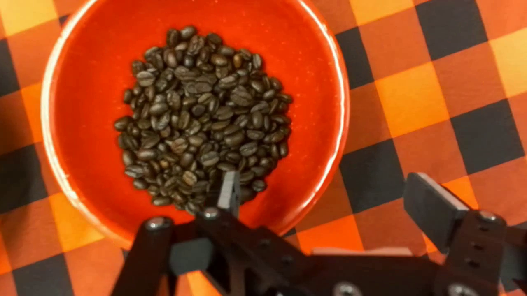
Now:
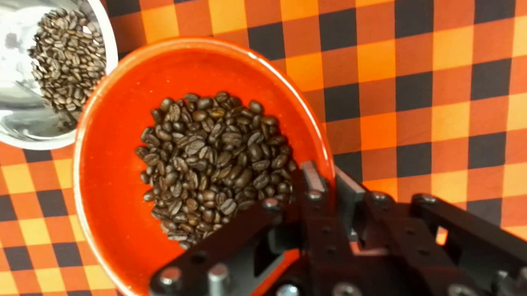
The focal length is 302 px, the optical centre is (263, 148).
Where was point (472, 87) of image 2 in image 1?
out of view
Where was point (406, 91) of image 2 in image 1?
[475, 138]
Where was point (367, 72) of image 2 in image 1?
[401, 120]
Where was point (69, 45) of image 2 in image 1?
out of view
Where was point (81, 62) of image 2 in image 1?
out of view
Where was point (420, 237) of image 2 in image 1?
on the gripper
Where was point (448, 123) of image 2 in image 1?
out of view
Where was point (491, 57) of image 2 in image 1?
out of view
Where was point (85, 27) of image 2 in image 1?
out of view
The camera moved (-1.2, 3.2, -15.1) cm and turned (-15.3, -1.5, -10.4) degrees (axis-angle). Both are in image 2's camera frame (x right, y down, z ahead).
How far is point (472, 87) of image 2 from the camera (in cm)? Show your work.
Same point in image 1: out of view, so can't triangulate
Depth ~ 33.9 cm
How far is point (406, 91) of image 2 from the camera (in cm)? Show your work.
Same point in image 1: (475, 138)
Lens distortion: small
With the camera's turn undone = (475, 138) rotated by (15.3, 1.5, 10.4) degrees = (499, 96)
Shift in x = 499 - 406 = 93 px
Pixels from centre = 499 - 263 = 236 px
Depth = (focal length * move right - pixels from centre * move ahead) / shift = (302 * (-1.2) - 236 * (-15.1)) / 93 = (-362.4 - (-3563.6)) / 93 = 3201.2 / 93 = 34.4 cm
